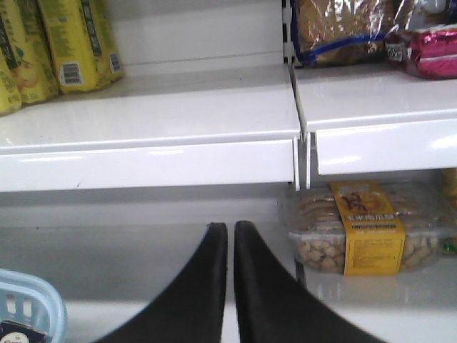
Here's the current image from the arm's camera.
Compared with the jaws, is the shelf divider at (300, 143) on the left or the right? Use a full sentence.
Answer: In the photo, the shelf divider at (300, 143) is found to the right of the gripper.
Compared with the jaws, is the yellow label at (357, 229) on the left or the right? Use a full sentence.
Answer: In the photo, the yellow label at (357, 229) is found to the right of the gripper.
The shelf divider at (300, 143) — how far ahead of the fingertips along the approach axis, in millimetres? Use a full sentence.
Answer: In the gripper's forward direction, the gap from the tips to the shelf divider at (300, 143) measures 127 millimetres.
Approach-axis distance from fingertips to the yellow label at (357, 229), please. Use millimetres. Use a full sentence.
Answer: Along the tool axis, the yellow label at (357, 229) sits beyond the tool tip by 303 millimetres.
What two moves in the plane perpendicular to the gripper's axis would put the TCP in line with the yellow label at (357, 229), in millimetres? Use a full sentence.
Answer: To line the gripper up with the yellow label at (357, 229) in its own frame, it should move 175 millimetres right and 184 millimetres down.
